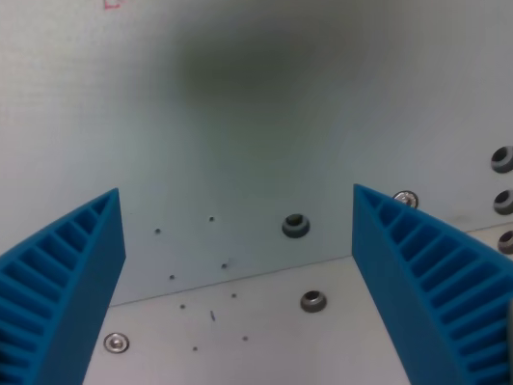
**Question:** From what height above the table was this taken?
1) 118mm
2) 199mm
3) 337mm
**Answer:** 3

